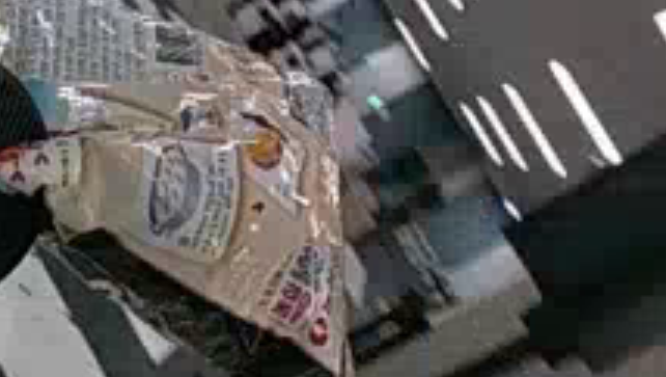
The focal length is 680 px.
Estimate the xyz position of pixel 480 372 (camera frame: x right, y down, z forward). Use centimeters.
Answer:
(26.5, 33.6, 128.8)

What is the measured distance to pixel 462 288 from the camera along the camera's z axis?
49.602 feet

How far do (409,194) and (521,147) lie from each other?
17.606 ft

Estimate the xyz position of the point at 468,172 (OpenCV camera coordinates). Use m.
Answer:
(2.887, -0.353, 15.186)

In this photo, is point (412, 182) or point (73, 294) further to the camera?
point (412, 182)

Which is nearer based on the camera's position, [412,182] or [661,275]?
[661,275]

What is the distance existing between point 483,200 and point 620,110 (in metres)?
9.865

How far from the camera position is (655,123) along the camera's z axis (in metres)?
4.859

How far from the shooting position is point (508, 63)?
784.6 centimetres

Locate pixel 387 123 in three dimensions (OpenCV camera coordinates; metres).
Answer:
(1.164, -1.475, 15.359)

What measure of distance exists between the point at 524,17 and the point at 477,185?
9137 millimetres

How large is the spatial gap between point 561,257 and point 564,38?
4637mm

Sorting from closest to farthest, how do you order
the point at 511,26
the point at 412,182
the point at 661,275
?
the point at 661,275
the point at 511,26
the point at 412,182

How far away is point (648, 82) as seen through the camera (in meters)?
4.599

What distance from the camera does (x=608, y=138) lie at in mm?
6016

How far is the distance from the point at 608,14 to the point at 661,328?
12.043ft

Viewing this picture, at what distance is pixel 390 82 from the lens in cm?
1525.5

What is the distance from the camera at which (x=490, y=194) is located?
1513.8 centimetres

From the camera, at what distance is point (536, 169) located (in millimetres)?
9843

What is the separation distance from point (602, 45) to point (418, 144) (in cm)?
1030.9

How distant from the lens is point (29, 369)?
165.8 cm

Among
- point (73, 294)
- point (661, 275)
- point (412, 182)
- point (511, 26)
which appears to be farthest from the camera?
point (412, 182)
